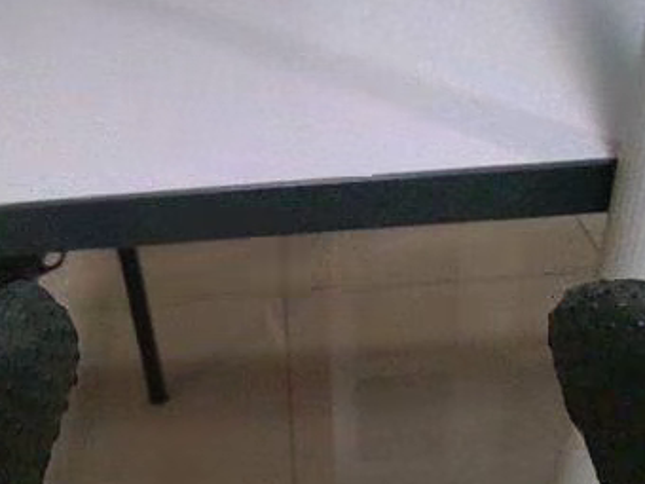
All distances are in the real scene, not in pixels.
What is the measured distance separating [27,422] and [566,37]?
251 mm

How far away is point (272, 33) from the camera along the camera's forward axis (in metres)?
0.307

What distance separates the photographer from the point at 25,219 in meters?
0.215

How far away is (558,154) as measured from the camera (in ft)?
0.696

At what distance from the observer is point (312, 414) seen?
1.045 m

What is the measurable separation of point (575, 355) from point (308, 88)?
0.180 meters

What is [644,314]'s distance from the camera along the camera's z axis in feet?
0.292

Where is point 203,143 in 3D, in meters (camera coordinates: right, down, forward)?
(-0.037, -0.031, 0.236)

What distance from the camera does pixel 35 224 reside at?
216mm

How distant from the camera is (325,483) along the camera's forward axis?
3.122 ft

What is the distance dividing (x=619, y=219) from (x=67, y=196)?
157mm

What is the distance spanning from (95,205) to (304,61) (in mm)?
105

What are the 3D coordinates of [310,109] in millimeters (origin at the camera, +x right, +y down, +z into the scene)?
(-4, -43, 251)

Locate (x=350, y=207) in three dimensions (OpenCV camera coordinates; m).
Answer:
(0.008, -0.009, 0.217)

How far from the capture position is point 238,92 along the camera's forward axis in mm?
265

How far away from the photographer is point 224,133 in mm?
240

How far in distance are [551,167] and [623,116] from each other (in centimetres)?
3.6
